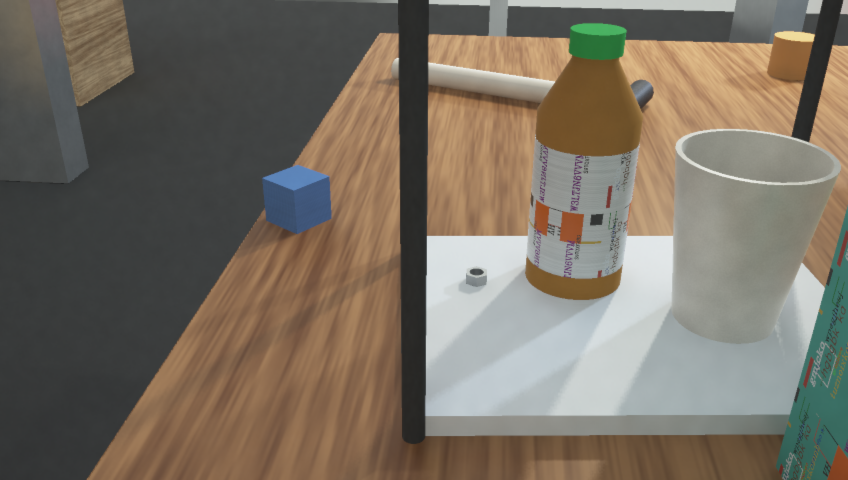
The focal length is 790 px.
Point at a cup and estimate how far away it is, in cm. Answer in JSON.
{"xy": [743, 227], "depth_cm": 39.6}
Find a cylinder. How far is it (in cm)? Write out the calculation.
Pixel: (790, 55)
Opposite edges: (785, 78), (795, 32)
Apparent span = √((795 − 785)² + (78 − 32)²) = 47 px
Real span ≈ 5.5 cm
Depth = focal length × real span ÷ apparent span = 790 × 5.5 ÷ 47 = 92.4 cm
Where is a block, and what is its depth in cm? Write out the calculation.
Pixel: (297, 198)
Opposite edges: (264, 202), (330, 196)
Apparent span = √((330 − 264)² + (202 − 196)²) = 66 px
Real span ≈ 4.9 cm
Depth = focal length × real span ÷ apparent span = 790 × 4.9 ÷ 66 = 58.7 cm
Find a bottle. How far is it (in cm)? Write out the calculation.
Pixel: (584, 170)
Opposite edges: (573, 299), (598, 23)
Apparent span = √((598 − 573)² + (299 − 23)²) = 277 px
Real span ≈ 16.0 cm
Depth = focal length × real span ÷ apparent span = 790 × 16.0 ÷ 277 = 45.6 cm
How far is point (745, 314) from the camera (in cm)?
42.5
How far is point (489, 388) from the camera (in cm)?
40.0
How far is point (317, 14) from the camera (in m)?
4.636
